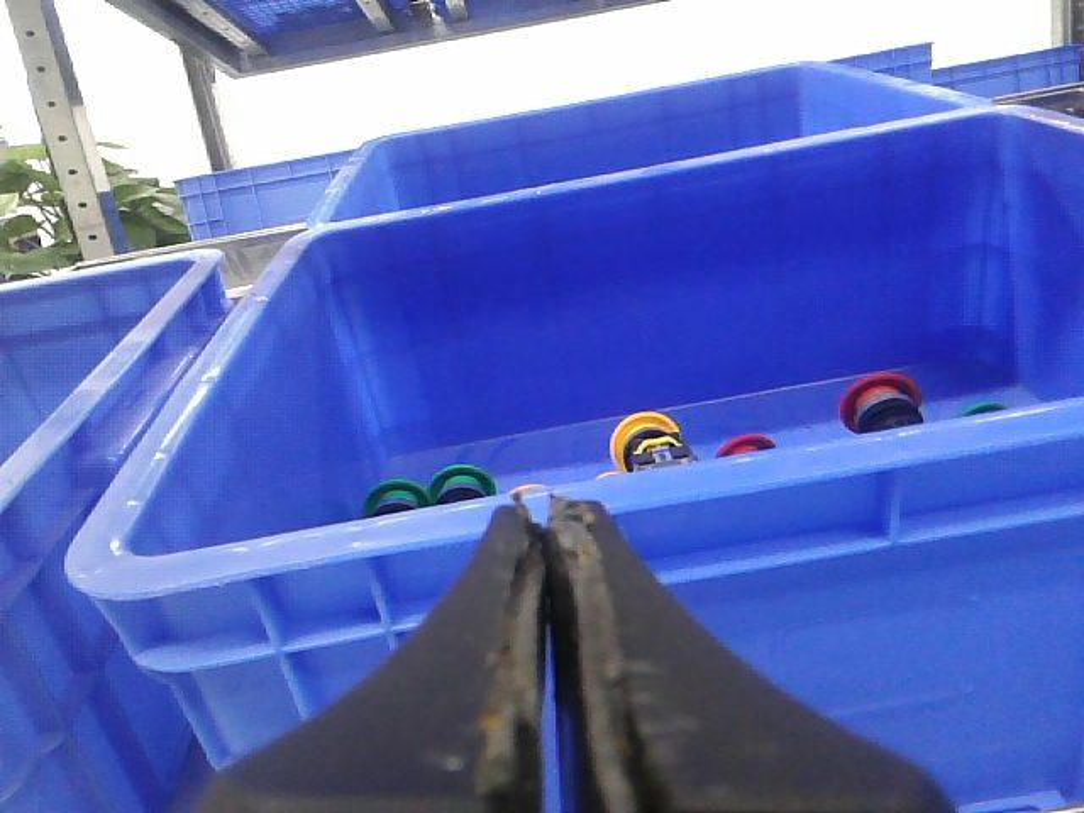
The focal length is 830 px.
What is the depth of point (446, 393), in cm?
53.8
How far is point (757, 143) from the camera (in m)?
0.809
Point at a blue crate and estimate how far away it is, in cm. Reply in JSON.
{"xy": [495, 156], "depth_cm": 80.2}
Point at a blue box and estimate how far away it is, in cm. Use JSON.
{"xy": [720, 292], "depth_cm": 52.0}
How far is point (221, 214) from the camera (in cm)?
150.8
